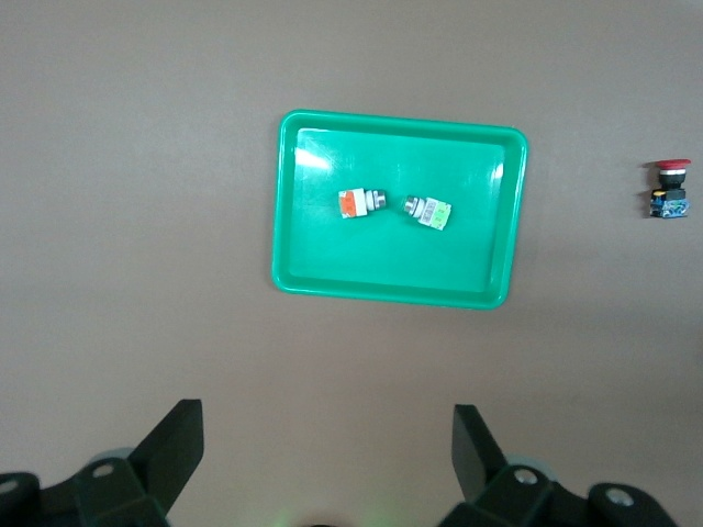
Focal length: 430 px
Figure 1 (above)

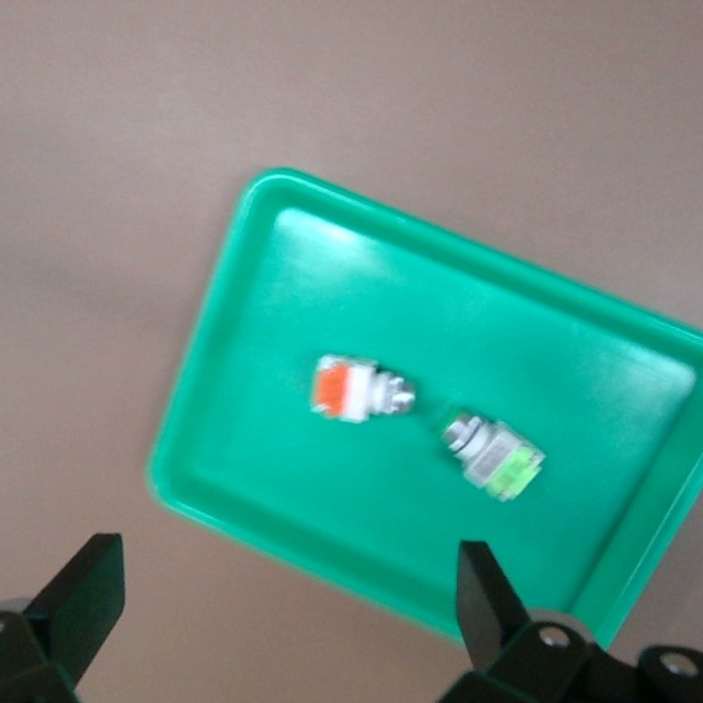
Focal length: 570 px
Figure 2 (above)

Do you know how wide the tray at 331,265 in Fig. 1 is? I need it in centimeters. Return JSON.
{"result_cm": 34}

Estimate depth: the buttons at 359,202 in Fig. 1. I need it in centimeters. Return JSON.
{"result_cm": 58}

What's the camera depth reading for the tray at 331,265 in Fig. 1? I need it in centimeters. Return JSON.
{"result_cm": 63}

